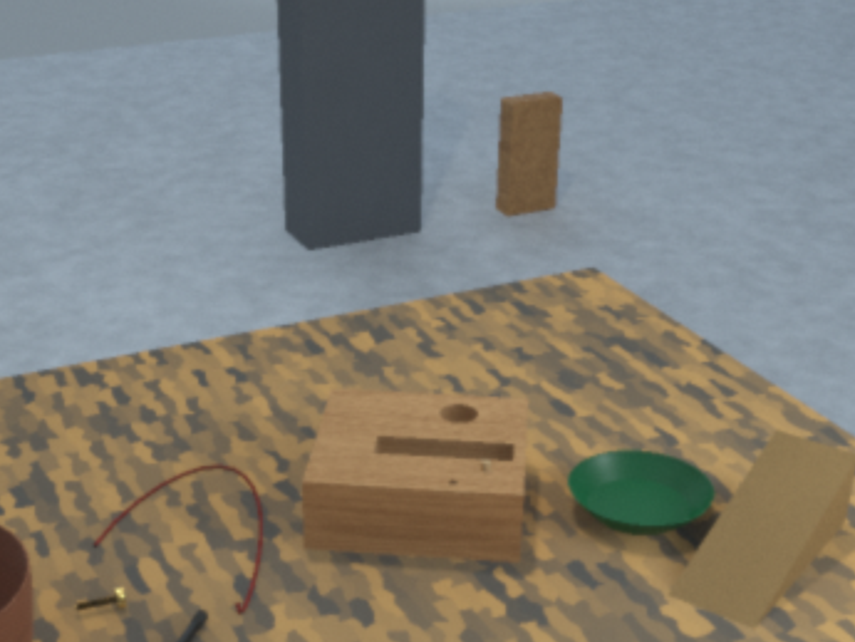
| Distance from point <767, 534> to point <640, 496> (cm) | 11.8 cm |
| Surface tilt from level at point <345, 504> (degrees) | 90 deg |
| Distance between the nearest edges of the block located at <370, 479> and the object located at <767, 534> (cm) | 11.2 cm |
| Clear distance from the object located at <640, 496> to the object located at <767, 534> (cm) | 1.4 cm |
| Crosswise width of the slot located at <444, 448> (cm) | 2.7 cm |
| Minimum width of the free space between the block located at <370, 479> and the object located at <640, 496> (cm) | 3.4 cm |
